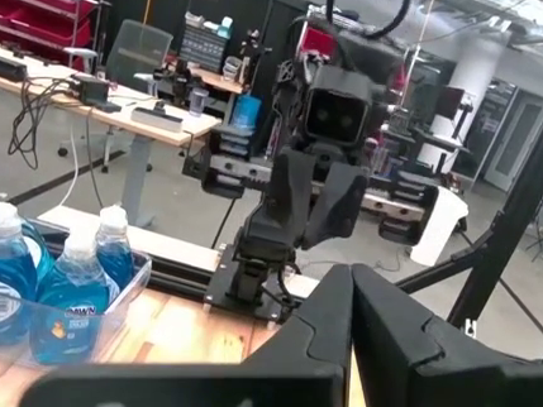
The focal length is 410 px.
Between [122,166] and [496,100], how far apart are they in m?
4.093

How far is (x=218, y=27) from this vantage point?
168.92 inches

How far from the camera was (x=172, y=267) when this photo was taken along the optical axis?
72.7cm

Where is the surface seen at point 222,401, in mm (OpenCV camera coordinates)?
(-4, 17, 36)

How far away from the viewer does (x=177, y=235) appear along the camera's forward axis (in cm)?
268.1

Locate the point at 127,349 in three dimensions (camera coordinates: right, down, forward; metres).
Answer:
(-0.185, 0.190, 0.546)

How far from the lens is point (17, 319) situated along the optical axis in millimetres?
480

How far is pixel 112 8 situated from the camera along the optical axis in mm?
4328

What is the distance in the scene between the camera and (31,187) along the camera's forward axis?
272.9cm

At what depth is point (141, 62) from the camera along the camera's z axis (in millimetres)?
3617

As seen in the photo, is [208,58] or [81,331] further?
[208,58]

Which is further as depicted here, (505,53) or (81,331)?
(505,53)

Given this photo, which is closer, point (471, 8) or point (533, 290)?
point (533, 290)

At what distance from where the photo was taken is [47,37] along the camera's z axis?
13.274 feet

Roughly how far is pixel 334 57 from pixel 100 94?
1.828 m

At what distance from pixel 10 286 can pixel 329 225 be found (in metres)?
0.385

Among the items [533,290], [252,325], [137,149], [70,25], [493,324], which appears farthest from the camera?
[70,25]

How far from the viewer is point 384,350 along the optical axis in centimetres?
7.1

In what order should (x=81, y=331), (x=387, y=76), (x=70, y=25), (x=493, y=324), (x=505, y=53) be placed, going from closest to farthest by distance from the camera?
(x=387, y=76), (x=81, y=331), (x=493, y=324), (x=70, y=25), (x=505, y=53)

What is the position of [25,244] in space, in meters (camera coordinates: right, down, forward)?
(-0.275, 0.047, 0.490)

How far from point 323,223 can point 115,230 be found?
0.331 meters

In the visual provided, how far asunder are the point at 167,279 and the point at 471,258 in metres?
0.492

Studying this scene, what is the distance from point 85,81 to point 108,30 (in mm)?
2820
